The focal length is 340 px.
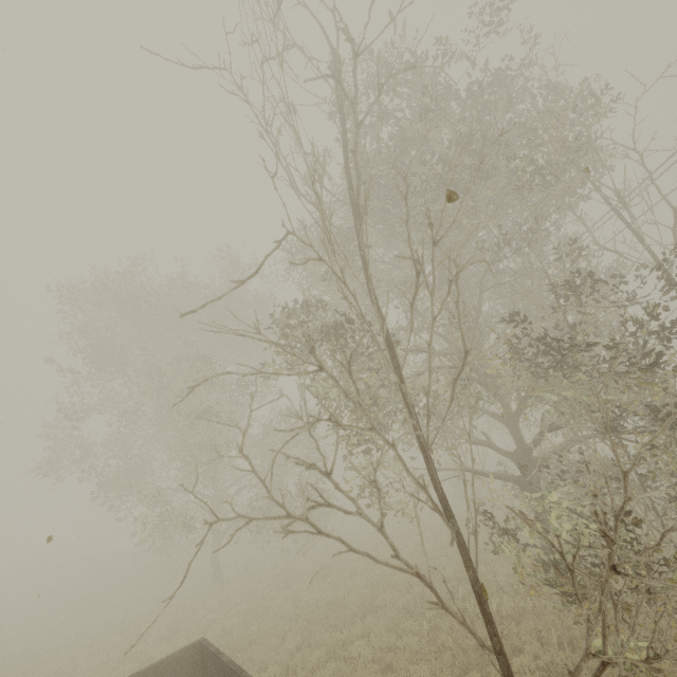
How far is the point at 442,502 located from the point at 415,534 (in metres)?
16.3

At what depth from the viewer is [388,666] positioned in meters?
8.98

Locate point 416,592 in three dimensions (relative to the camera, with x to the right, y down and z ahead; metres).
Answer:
(2.77, 9.08, 12.08)

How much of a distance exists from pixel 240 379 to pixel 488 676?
12.2 meters

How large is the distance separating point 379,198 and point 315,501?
9.03 metres

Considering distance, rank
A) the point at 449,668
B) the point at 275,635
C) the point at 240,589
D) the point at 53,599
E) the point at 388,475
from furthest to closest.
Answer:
the point at 388,475 > the point at 53,599 > the point at 240,589 > the point at 275,635 > the point at 449,668

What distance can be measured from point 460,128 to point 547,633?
495 inches

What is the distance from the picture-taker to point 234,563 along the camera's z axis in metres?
20.9

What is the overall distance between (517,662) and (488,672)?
108 centimetres

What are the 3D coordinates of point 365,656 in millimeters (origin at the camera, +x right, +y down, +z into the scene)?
(724, 8532, 9086)

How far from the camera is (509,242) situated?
9383 millimetres

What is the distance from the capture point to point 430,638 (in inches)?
363

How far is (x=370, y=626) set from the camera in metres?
10.6

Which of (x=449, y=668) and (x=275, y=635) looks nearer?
(x=449, y=668)

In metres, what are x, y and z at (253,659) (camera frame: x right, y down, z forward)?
(-2.65, 10.00, 10.54)

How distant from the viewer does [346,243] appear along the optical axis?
12.2 metres

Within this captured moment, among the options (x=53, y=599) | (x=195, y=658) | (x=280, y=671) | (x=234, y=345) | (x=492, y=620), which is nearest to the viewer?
(x=492, y=620)

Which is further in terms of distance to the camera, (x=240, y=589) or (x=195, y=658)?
(x=240, y=589)

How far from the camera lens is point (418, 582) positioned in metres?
13.2

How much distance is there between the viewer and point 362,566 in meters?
15.2

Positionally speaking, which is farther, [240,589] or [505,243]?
[240,589]
